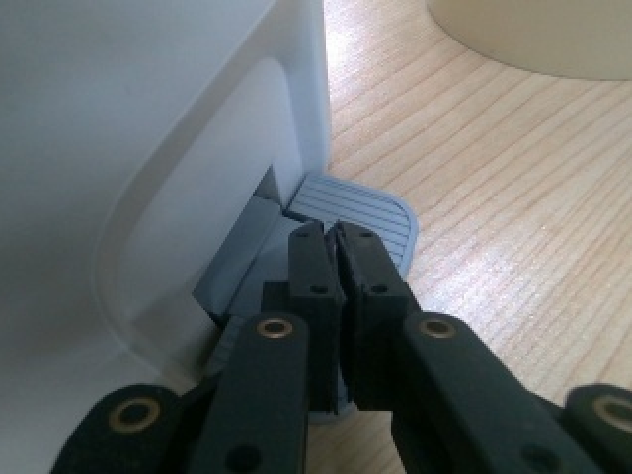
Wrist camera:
Question: How far is point (x=528, y=228) from me, looking through this camera, in inches? Use a full sentence.
Answer: Point (x=528, y=228) lies at roughly 5 in from the camera.

Question: Range to point (x=609, y=141), in inches? Use a full sentence.
Answer: Seen from the camera, point (x=609, y=141) lies at a depth of 6 in.

Question: Is the camera closer to point (x=299, y=176) than to point (x=394, y=137)?
Answer: Yes.

Question: Check if point (x=439, y=299) is closer to camera than point (x=279, y=97).
Answer: No.

Question: I want to know how far point (x=366, y=155) is from the camera. Answer in inches. Use a full sentence.
Answer: Relative to the camera, point (x=366, y=155) sits at a depth of 6 in.

